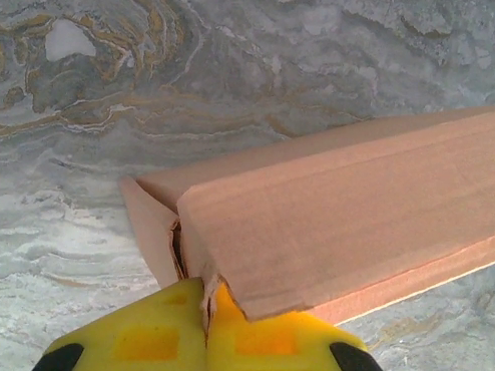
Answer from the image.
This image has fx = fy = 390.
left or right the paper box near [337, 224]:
Right
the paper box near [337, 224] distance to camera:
3.3 inches
